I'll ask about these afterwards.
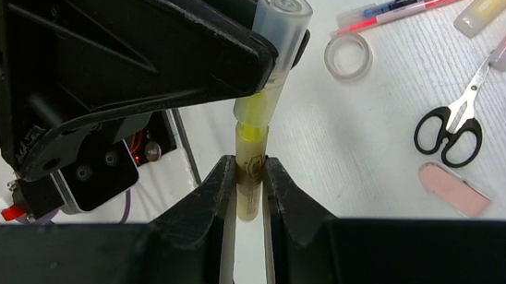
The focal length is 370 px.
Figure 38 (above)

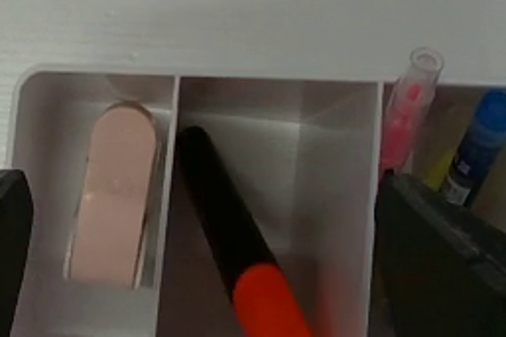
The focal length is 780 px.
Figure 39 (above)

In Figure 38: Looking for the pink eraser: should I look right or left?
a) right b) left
a
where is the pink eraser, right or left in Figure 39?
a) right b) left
b
